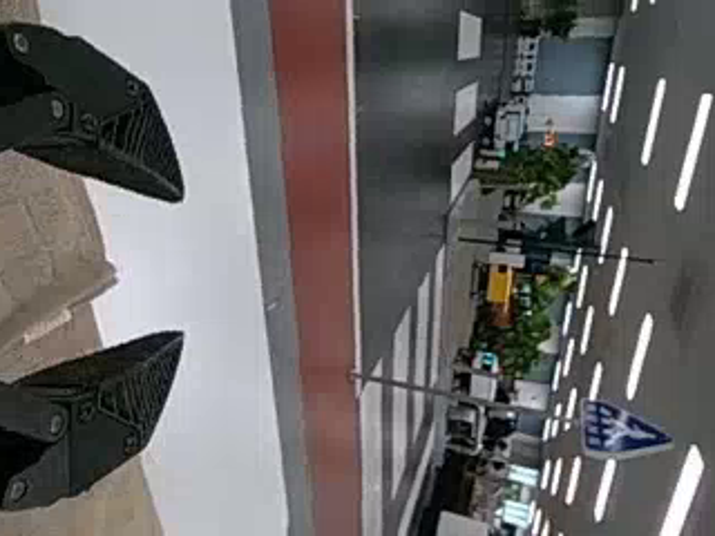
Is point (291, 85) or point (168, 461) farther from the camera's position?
point (291, 85)

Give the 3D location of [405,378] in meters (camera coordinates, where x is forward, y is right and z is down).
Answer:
(5.312, 0.523, 1.211)

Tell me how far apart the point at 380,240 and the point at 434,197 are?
1928 millimetres

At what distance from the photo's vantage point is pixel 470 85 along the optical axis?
7.053 metres

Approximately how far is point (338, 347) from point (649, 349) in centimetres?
458.5

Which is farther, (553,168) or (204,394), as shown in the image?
(553,168)

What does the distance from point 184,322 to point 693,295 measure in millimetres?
5641

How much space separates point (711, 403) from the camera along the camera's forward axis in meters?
4.048

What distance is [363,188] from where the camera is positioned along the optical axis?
11.195 feet

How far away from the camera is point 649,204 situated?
711.3 centimetres

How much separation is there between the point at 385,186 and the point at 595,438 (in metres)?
2.289

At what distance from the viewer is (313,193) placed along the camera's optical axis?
8.759ft

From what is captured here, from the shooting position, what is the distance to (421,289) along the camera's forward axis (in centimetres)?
553.0

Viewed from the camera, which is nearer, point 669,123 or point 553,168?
point 669,123

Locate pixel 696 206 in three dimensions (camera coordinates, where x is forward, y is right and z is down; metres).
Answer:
(5.097, 3.577, -0.651)

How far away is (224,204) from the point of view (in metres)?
0.455

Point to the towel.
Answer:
[30, 257]

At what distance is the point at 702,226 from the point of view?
4.825 meters
